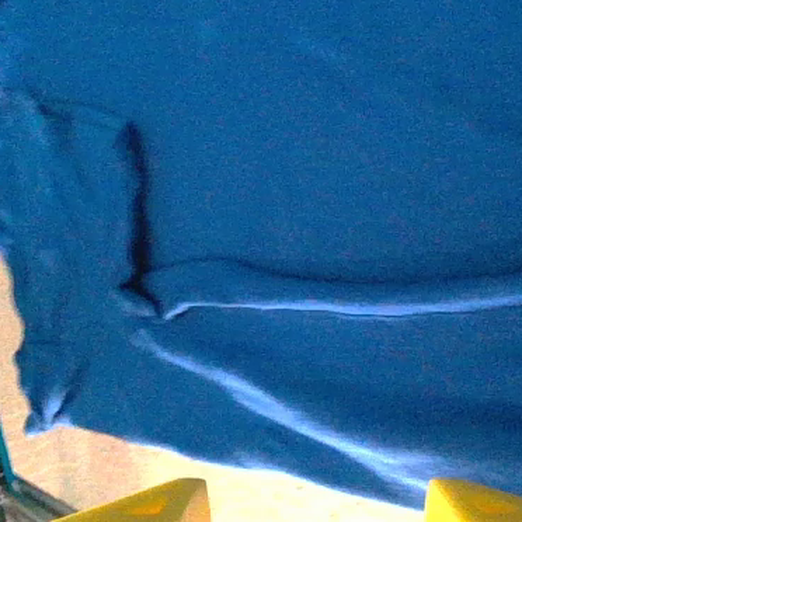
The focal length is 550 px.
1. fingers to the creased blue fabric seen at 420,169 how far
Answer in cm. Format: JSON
{"answer_cm": 12.9}
